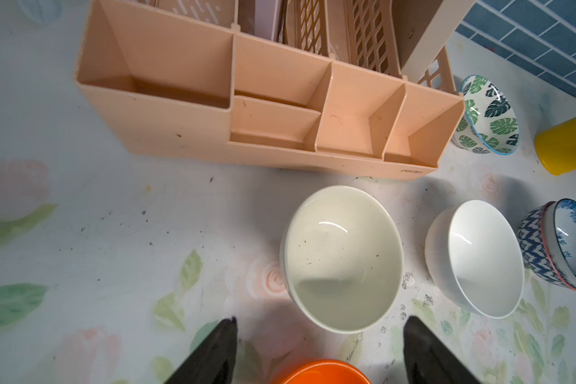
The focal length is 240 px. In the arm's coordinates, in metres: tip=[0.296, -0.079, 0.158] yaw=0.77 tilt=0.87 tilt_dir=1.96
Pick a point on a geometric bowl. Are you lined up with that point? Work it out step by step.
Geometric bowl: pixel (531, 238)
Spot straight below the gripper: (258, 287)
Gap right in the picture ~ 0.370 m
Gap up in the picture ~ 0.051 m
Picture right, in the arm's axes = (cos(yaw), sin(yaw)) = (cos(0.77), sin(0.77)) = (0.718, 0.696)
Picture up, in the arm's axes = (-sin(yaw), cos(yaw)) = (-0.696, 0.718)
Move = gap right * picture right + gap up * picture up = 0.370 * (0.718, 0.696) + 0.051 * (-0.696, 0.718) = (0.230, 0.294) m
New position = tip + move = (0.296, -0.079) + (0.230, 0.294) = (0.526, 0.215) m
Distance to move = sqrt(0.230**2 + 0.294**2) = 0.373 m
Lined up (within 0.02 m)? 0.373 >= 0.02, so no
